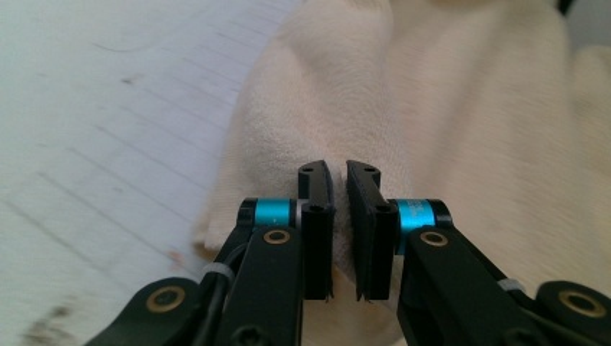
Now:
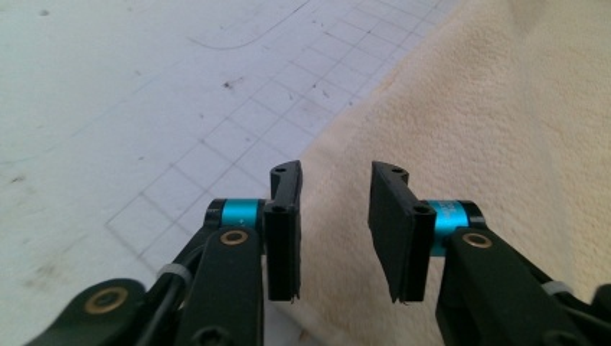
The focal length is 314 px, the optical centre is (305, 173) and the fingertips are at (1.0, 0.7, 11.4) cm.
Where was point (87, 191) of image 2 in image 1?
out of view
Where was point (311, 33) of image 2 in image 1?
[206, 35]
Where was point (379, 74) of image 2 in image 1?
[260, 65]
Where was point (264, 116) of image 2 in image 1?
[159, 104]
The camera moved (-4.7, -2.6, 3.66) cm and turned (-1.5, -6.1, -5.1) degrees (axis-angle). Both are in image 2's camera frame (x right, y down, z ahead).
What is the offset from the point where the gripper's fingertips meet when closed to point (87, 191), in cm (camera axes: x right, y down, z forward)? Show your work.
In image 1: out of view, so can't triangulate
Depth ≈ 14.8 cm
Right of the camera = (x - centre x) * depth / focal length = (87 - 305) * 14.8 / 314 = -10.3 cm
Down from the camera = (y - centre y) * depth / focal length = (191 - 173) * 14.8 / 314 = 0.8 cm
From the fingertips = (right, down, depth) - fingertips = (-10.3, 0.8, 14.8) - (1.0, 0.7, 11.4) = (-11.3, 0.1, 3.4) cm
Between the fingers? no
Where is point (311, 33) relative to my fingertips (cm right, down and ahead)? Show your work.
In image 1: (206, 35)
Lens distortion: small
Corrected for the turn = (206, 35) rotated by (1.5, 6.1, 5.1) degrees = (253, 22)
Shift in x = 253 - 311 = -58 px
Pixels from centre = 253 - 305 = -52 px
Depth = (focal length * move right - pixels from centre * move ahead) / shift = (314 * (-4.7) - (-52) * 3.66) / (-58) = (-1475.8 - (-190.32)) / (-58) = -1285.48 / (-58) = 22.2 cm
Right of the camera = (x - centre x) * depth / focal length = (311 - 305) * 22.2 / 314 = 0.4 cm
Down from the camera = (y - centre y) * depth / focal length = (33 - 173) * 22.2 / 314 = -9.9 cm
From the fingertips = (right, down, depth) - fingertips = (0.4, -9.9, 22.2) - (1.0, 0.7, 11.4) = (-0.6, -10.6, 10.8) cm
Between the fingers? no
